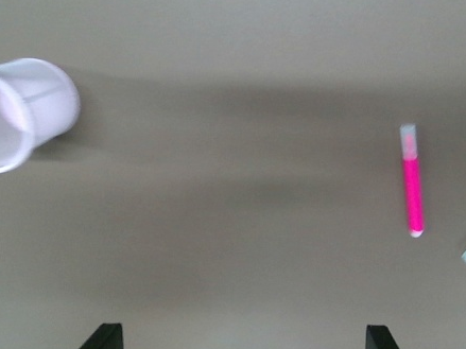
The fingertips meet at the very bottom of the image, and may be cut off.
- Does the TCP fall short of the pink marker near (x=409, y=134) after 20 inches along its heading? Yes or no?
- No
- Please say if the pink marker is on the left or right of the tool.
- Right
